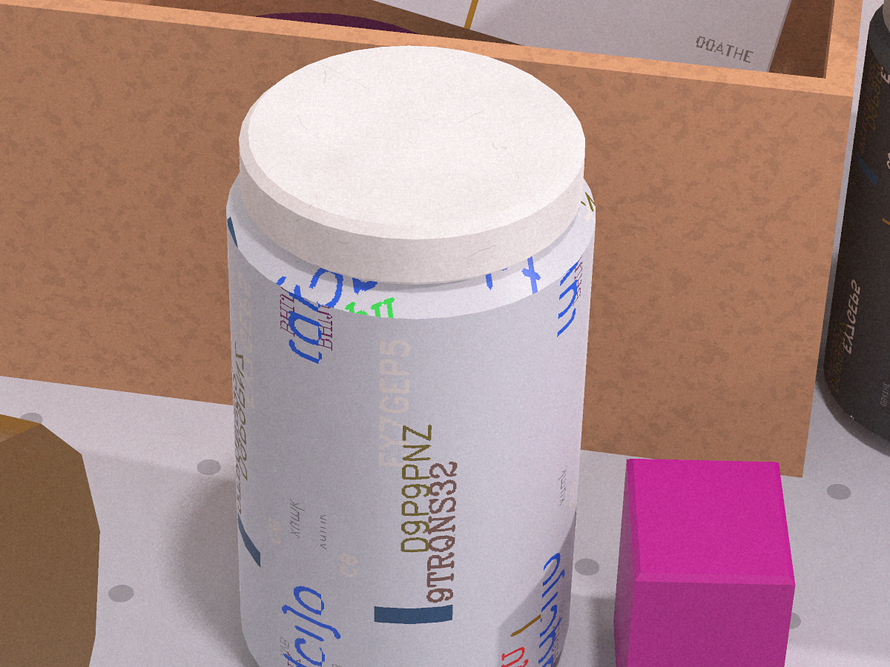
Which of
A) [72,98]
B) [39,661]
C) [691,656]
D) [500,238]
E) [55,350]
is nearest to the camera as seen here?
[39,661]

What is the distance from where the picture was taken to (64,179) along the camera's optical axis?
0.697 meters

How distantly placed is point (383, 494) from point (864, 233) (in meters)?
0.174

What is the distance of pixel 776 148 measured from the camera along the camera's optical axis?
654 millimetres

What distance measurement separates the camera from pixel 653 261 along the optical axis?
0.680 metres

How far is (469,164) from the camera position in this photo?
566 mm

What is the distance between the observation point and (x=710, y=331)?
690 millimetres

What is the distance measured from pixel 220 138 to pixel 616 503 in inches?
5.56

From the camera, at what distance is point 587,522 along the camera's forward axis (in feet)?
2.291

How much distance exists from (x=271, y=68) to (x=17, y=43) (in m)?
0.065

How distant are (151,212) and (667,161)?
0.137 meters

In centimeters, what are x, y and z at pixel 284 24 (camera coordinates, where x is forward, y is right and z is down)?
(66.3, -4.0, -7.7)

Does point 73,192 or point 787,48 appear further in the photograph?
point 787,48

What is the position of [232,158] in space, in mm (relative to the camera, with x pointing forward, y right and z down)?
(684, -54, -45)

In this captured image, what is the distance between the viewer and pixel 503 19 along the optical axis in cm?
79.8

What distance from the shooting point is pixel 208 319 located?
717 millimetres
